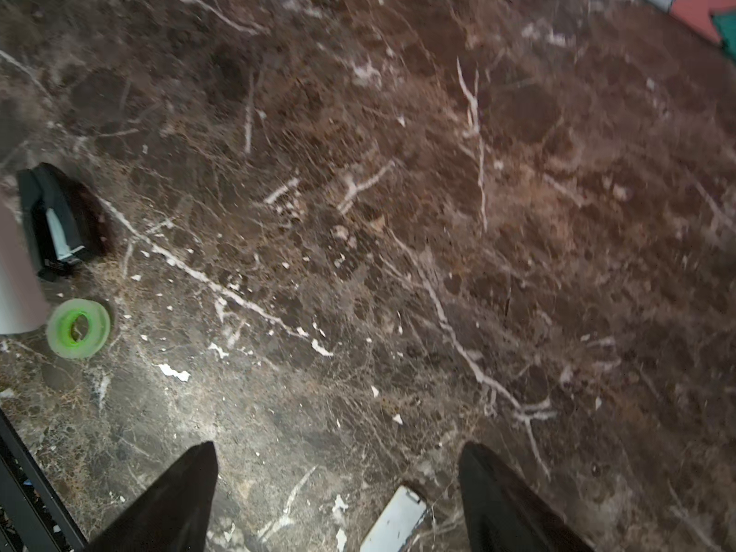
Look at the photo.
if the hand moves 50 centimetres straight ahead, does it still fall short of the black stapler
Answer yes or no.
no
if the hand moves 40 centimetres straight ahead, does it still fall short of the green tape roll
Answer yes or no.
no
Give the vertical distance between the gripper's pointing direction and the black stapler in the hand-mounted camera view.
up 0.6 centimetres
